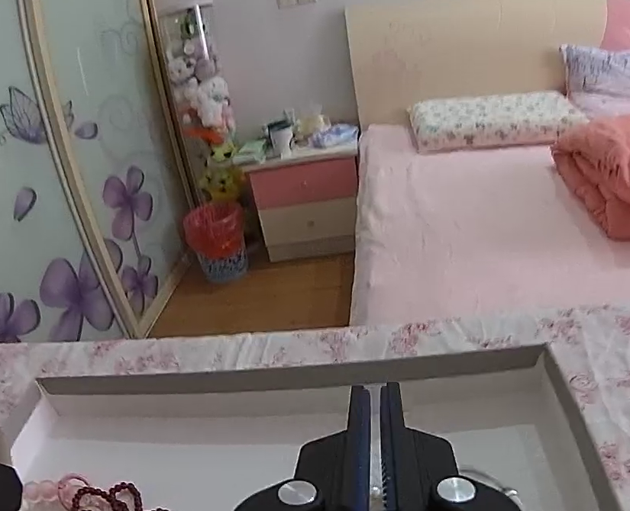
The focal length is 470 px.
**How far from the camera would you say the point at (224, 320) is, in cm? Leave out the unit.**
175.8

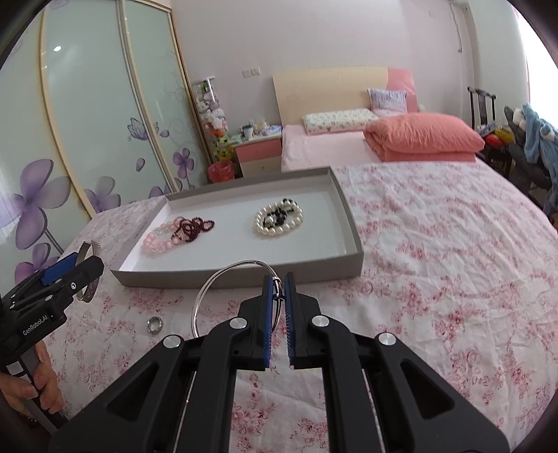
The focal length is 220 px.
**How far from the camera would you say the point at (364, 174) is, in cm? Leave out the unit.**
37.6

